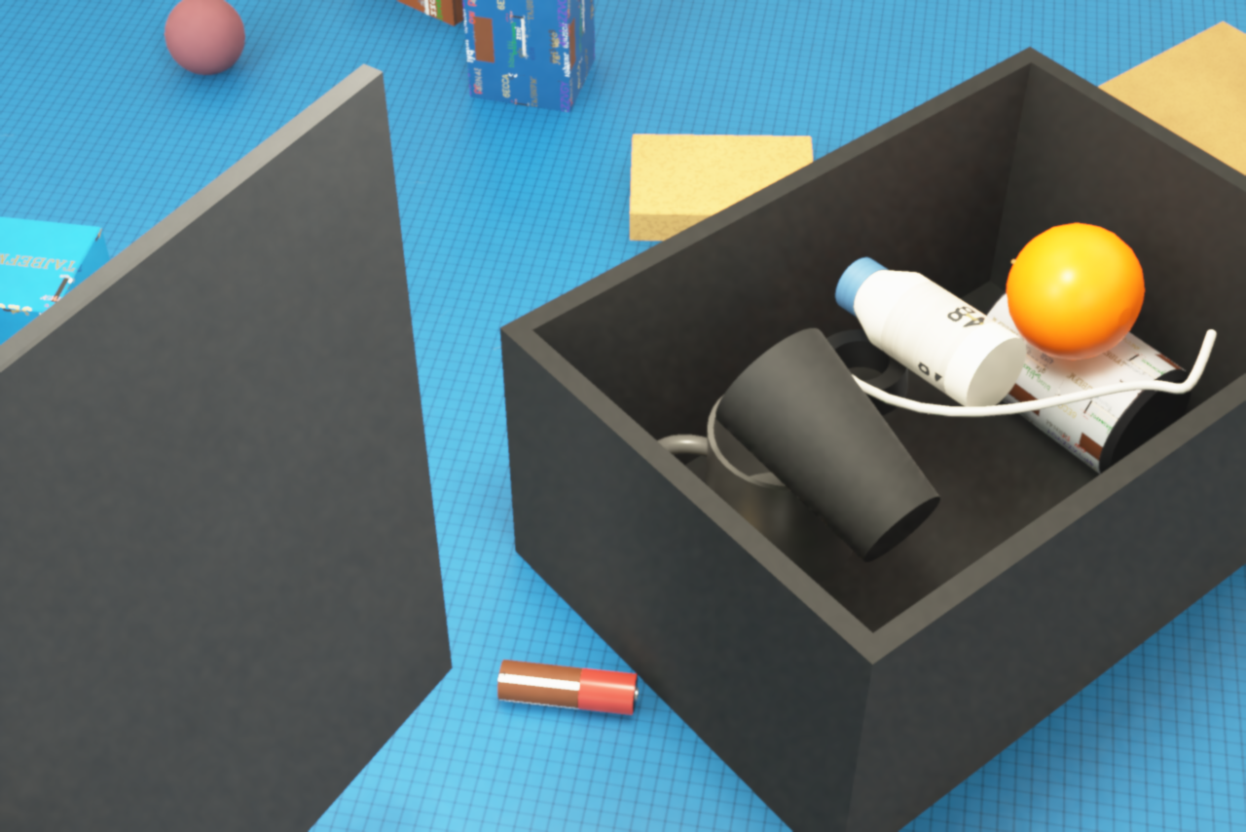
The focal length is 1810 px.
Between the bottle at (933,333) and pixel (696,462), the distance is 189mm.
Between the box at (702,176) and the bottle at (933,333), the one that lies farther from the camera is the box.
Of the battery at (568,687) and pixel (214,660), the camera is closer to pixel (214,660).
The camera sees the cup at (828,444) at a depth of 878mm.
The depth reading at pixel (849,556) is 999mm.
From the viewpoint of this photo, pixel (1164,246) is 1023mm away.
